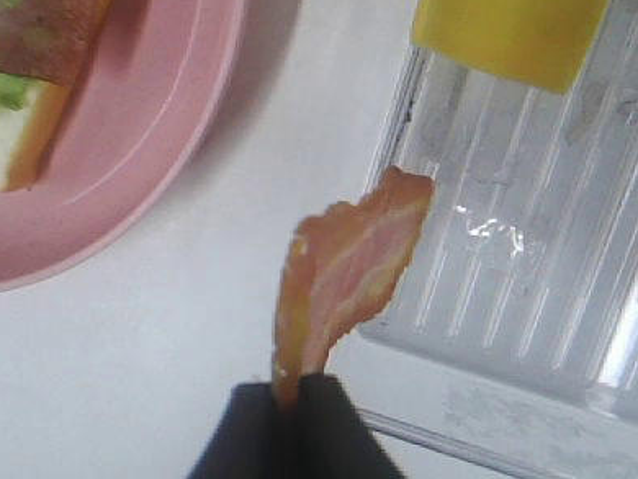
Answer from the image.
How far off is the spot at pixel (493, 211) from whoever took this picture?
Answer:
25.8 cm
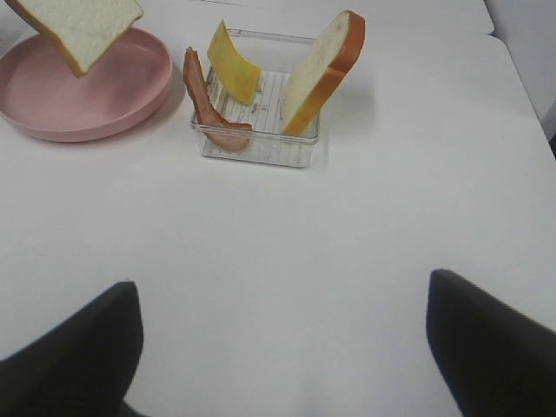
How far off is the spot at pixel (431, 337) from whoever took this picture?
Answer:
11.8 cm
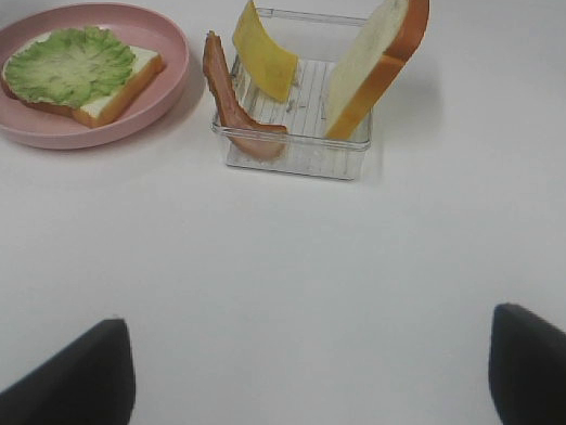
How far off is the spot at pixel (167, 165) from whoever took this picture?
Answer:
48.4 cm
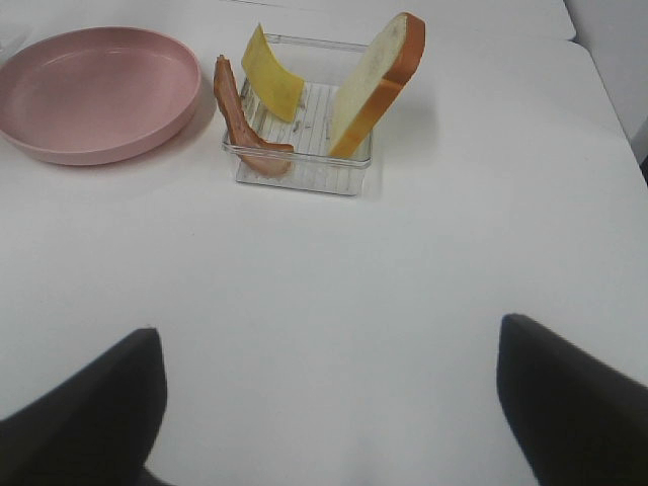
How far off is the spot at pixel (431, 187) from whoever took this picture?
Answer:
48.9 cm
